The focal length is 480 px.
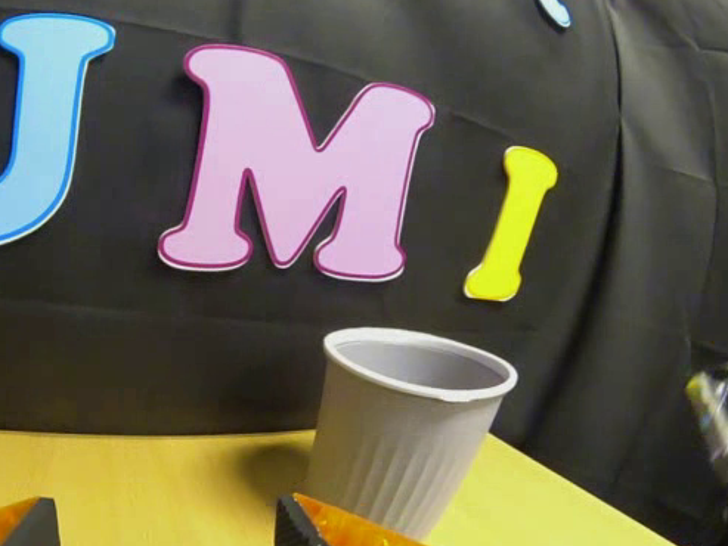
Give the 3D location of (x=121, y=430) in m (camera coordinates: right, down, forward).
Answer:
(-0.303, 0.240, 0.527)

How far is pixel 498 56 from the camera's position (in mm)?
681

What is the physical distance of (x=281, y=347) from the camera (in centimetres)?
60.4

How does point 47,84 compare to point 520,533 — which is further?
point 520,533

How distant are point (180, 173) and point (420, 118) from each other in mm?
333

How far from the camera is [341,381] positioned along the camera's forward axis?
44.6cm

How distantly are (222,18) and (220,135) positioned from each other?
157 mm

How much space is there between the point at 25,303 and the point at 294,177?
349 millimetres

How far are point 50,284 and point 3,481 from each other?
0.276 metres

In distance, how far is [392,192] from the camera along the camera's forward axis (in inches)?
24.32

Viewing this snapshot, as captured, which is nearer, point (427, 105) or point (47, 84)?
point (47, 84)

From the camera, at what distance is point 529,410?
94.5 centimetres

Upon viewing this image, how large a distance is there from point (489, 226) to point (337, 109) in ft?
1.074

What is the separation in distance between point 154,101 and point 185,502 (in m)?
0.516

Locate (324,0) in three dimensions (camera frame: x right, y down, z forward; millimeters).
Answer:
(-12, -379, 504)

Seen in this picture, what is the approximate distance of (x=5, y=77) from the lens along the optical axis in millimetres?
330

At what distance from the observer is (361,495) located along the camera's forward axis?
43.5cm

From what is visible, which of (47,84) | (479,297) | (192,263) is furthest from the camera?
(479,297)

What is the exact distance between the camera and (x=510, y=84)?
705 millimetres

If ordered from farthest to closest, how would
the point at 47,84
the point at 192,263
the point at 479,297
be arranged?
the point at 479,297 > the point at 192,263 > the point at 47,84

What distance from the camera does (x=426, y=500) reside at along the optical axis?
17.91 inches

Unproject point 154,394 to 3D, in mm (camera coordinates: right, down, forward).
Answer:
(-256, 177, 532)

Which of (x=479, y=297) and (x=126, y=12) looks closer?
(x=126, y=12)
